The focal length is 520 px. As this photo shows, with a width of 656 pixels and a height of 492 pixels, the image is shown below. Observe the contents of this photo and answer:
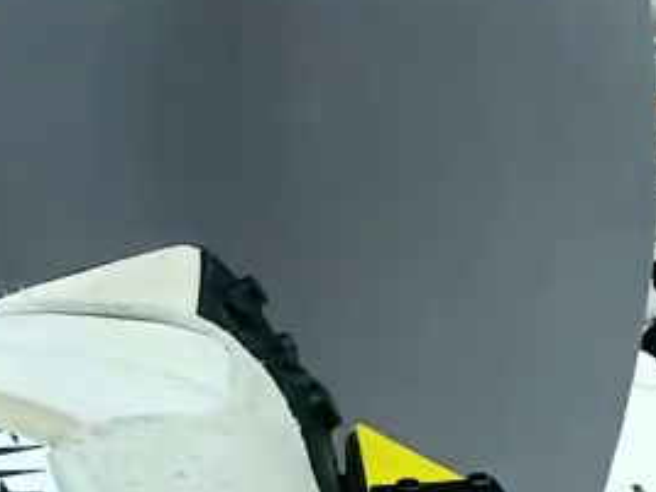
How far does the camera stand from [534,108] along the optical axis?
434mm

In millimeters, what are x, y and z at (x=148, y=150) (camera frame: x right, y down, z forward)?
(-133, -71, 363)

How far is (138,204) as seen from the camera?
367mm

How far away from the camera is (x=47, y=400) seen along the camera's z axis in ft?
0.239

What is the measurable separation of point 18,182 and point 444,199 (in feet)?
1.126

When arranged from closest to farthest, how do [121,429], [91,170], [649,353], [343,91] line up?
[121,429] < [91,170] < [343,91] < [649,353]

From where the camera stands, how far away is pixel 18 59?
12.88 inches

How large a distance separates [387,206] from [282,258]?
0.094 m

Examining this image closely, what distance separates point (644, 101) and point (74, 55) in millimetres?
549

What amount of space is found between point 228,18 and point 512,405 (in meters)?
0.437

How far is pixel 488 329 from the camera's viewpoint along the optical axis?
1.491 feet

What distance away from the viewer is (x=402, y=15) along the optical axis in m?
0.394

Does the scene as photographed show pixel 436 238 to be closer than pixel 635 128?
Yes

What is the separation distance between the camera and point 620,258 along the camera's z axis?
0.484 m

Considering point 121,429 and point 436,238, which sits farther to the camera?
point 436,238

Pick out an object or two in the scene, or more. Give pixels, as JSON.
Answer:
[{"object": "shoe", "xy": [138, 454]}]

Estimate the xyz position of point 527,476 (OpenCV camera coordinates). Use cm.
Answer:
(22.0, 25.3, 49.9)

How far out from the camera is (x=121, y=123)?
0.355 metres
